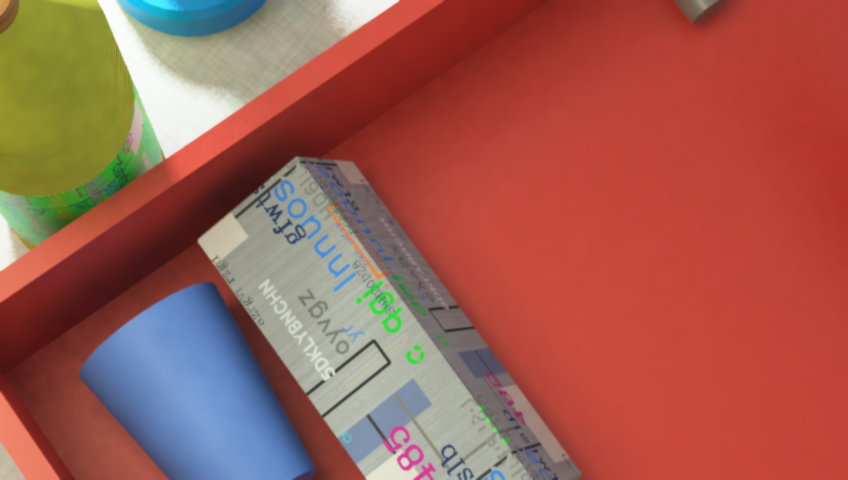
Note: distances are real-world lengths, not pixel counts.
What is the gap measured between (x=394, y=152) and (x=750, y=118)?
0.619 ft

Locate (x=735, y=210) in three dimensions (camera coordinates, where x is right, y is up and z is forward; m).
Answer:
(0.163, 0.015, 1.214)

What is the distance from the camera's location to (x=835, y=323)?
3.937 feet

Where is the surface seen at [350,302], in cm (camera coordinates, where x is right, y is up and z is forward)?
(-3.5, -3.0, 111.2)

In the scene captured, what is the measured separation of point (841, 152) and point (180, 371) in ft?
1.21

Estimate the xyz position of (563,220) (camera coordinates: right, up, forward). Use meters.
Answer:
(0.073, 0.010, 1.213)

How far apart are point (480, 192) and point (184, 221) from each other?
0.524 feet

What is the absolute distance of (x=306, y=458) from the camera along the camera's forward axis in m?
1.13

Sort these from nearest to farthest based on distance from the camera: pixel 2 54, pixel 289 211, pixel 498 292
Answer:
1. pixel 2 54
2. pixel 289 211
3. pixel 498 292

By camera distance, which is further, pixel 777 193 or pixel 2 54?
pixel 777 193

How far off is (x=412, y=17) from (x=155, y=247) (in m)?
0.18

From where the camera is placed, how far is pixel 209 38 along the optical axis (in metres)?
1.24

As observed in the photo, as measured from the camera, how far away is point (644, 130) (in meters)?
1.22

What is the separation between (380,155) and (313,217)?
11.3 centimetres

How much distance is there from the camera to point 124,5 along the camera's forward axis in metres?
1.23

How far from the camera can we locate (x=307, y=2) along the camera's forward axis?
4.083 feet

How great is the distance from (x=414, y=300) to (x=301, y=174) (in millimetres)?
82

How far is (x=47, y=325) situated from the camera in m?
1.17

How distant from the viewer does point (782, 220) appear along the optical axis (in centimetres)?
121.3

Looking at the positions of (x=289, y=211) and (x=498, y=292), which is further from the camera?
(x=498, y=292)

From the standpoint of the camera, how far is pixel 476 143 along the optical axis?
122.3cm

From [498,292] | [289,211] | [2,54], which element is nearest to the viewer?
[2,54]
